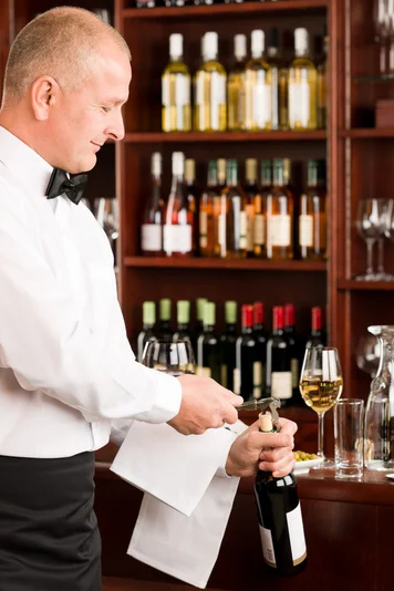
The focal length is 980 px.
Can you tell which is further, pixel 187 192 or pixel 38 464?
pixel 187 192

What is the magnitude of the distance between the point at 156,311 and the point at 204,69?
956mm

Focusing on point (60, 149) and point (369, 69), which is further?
point (369, 69)

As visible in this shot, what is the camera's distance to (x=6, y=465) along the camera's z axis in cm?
150

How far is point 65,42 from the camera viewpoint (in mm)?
1524

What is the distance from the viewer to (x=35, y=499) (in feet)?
5.03

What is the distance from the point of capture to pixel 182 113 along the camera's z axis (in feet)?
11.7

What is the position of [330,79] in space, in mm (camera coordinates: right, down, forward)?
(449, -728, 3294)

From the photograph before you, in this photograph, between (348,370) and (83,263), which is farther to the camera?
(348,370)

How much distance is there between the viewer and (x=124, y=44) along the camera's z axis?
5.19ft

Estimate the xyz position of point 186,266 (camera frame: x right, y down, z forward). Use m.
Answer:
(-0.04, -0.11, 3.57)

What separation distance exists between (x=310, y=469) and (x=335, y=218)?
1580mm

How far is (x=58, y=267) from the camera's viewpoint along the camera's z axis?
1535 mm

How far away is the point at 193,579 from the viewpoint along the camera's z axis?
1.77 m

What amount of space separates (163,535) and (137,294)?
2.02 meters

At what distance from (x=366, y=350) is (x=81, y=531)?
1877mm

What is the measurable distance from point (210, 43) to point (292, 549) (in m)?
2.27

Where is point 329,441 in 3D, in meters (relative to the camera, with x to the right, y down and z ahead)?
(0.43, 0.47, 3.16)

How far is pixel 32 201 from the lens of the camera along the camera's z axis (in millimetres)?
1559

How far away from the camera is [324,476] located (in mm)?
1851

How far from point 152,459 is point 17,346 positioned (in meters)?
0.46
